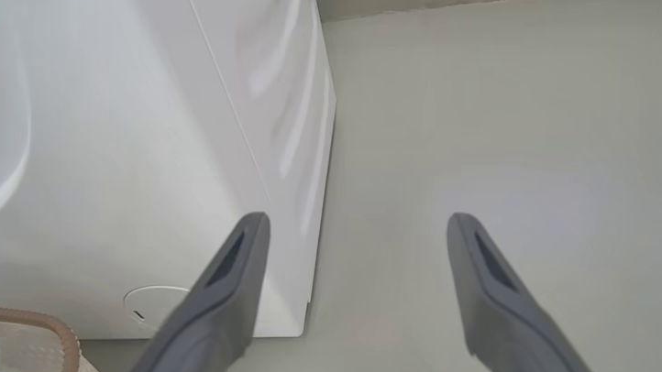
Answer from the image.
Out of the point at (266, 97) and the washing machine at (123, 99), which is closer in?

the washing machine at (123, 99)

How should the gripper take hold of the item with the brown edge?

Pinch it gently by its brown rim and lift it slowly.

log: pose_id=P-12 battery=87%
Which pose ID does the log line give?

P-12

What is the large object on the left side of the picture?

A white washing machine

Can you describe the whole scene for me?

A white appliance that looks like a washing machine stands on a plain grey floor. Two grey gripper fingers reach in from the bottom, and part of a light item with a brown rim shows in the lower left corner. The floor to the right is empty.

